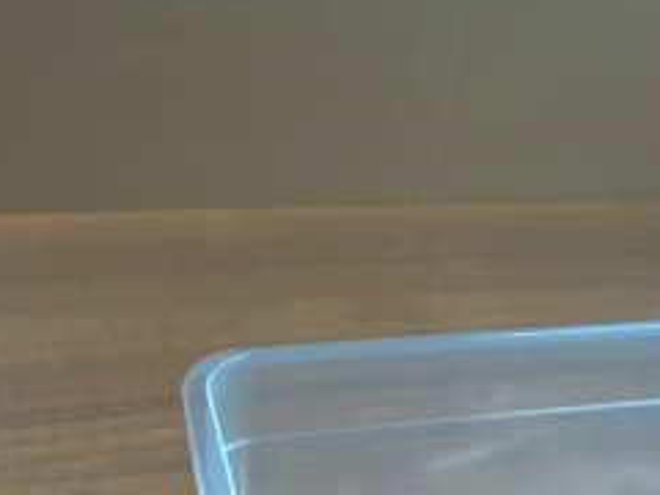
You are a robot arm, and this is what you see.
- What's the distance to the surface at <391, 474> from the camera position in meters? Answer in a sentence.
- The camera depth at the surface at <391, 474> is 0.322 m.
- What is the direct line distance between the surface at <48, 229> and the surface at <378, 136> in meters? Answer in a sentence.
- The surface at <48, 229> and the surface at <378, 136> sit about 0.237 m from each other.
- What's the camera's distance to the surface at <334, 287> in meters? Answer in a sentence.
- The distance from the camera to the surface at <334, 287> is 0.546 m.
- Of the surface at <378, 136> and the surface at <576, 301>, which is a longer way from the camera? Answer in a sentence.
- Of the surface at <378, 136> and the surface at <576, 301>, the one farther from the camera is the surface at <378, 136>.
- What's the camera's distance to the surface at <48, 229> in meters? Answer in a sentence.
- From where the picture was taken, the surface at <48, 229> is about 0.584 m away.
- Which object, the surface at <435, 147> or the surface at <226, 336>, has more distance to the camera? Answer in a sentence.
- Of the surface at <435, 147> and the surface at <226, 336>, the camera is farther from the surface at <435, 147>.
